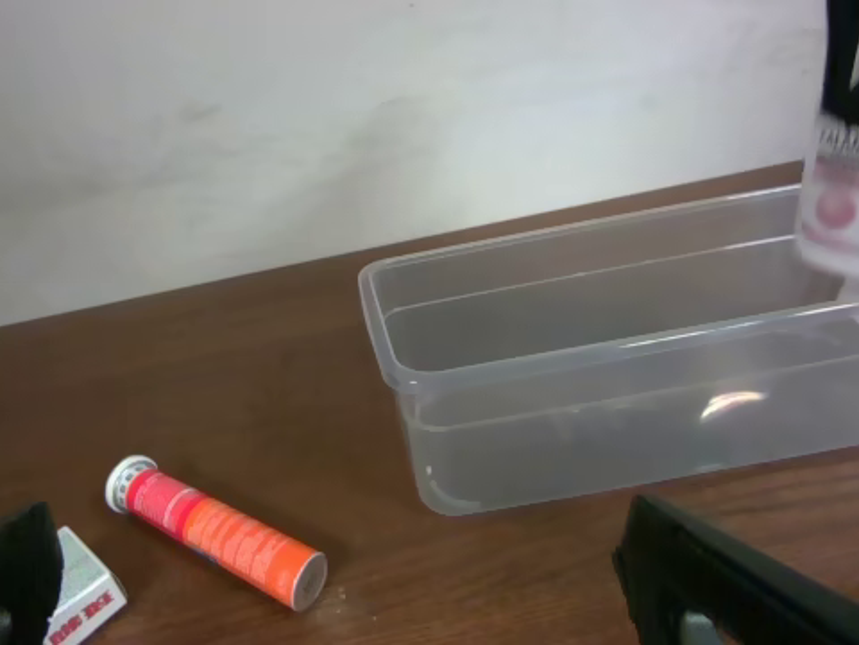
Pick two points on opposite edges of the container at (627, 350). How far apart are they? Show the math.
Actual size ≈ 15.0 cm
Edges: (624, 215), (671, 478)
Size in the image = √((671 - 624)² + (478 - 215)²) = 267 px
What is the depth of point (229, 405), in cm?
42.1
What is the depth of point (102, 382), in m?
0.48
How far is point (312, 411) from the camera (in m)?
0.40
